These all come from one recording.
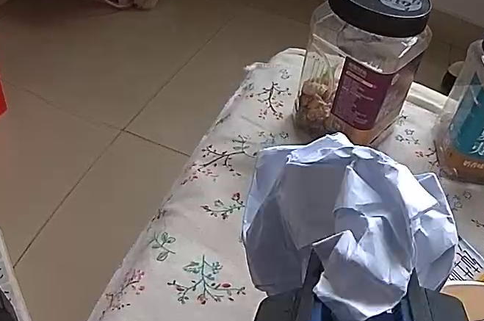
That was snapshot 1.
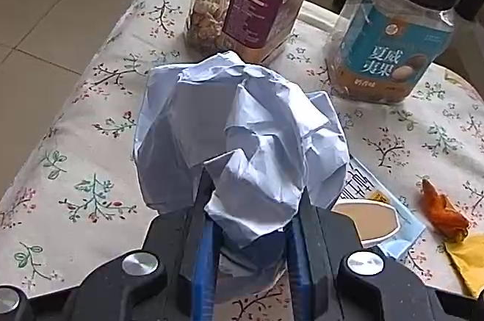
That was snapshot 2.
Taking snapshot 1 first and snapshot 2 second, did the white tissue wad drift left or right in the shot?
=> left
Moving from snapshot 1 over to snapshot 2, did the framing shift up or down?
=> down
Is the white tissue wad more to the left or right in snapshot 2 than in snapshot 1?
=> left
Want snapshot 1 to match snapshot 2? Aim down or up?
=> down
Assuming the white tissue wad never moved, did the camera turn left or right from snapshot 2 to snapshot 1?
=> left
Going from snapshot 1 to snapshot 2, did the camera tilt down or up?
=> down
